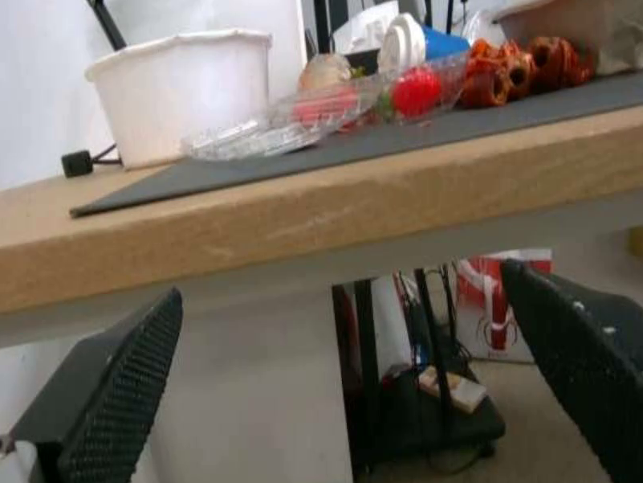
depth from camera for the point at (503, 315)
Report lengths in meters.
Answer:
1.327 m
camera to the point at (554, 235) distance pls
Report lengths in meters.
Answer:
0.173 m
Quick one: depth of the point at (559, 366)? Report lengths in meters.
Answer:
0.092 m
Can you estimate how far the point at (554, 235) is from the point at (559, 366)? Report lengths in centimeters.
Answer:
9.6 cm
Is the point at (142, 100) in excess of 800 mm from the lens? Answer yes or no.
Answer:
No
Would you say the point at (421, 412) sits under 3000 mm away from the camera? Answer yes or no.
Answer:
Yes
